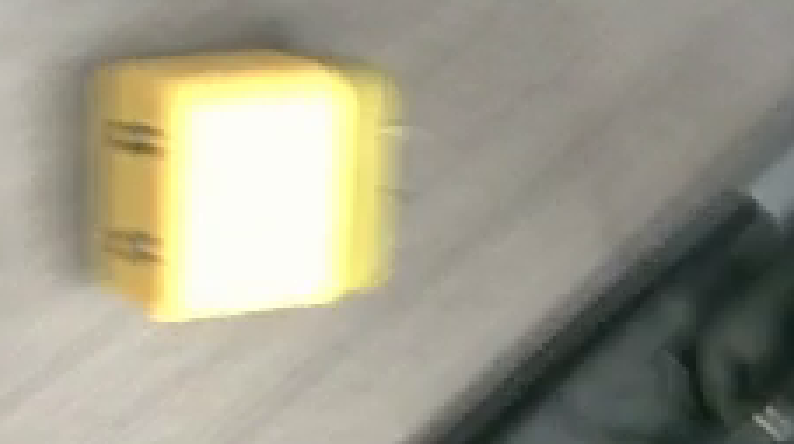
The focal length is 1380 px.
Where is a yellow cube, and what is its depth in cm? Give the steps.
Position in the image: (246, 162)
Opposite edges: (246, 54), (246, 312)
Apparent span = 312 - 54 = 258 px
Physical span ≈ 4.2 cm
Depth = focal length · physical span / apparent span = 1380 · 4.2 / 258 = 22.5 cm
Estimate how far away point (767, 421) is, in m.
0.366
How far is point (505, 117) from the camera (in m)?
0.290
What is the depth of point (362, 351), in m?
0.284
